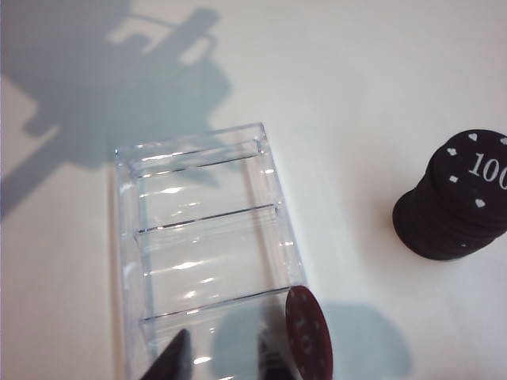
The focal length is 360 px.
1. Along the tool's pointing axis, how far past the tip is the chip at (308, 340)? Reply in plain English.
Along the tool axis, the chip at (308, 340) sits beyond the tool tip by 2.6 centimeters.
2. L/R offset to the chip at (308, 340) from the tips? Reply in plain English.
The arm's lateral step to align the jaws with the chip at (308, 340) is 2.8 centimeters right.
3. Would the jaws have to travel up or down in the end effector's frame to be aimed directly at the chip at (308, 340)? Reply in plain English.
In the gripper's frame, the vertical direction toward the chip at (308, 340) is down.
